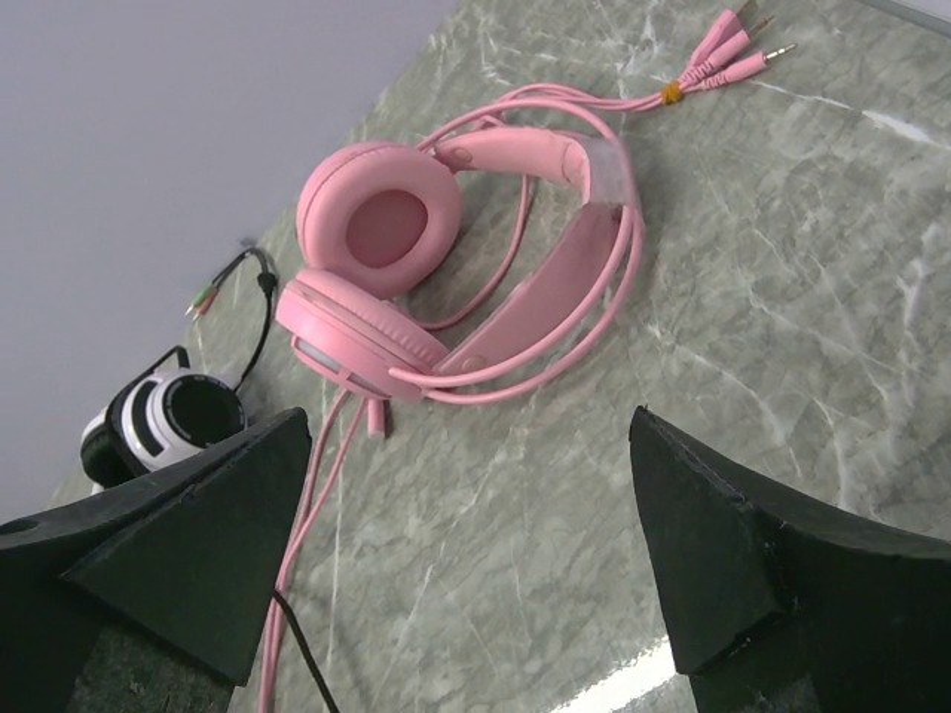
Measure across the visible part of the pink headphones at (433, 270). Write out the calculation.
Real span ≈ 19.7 cm
Edge pixels: (276, 317), (639, 209)
Span in the image = sqrt((639 - 276)^2 + (317 - 209)^2) = 379 px
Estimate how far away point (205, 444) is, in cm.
44.3
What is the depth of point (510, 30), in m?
0.46
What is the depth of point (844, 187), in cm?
25.0
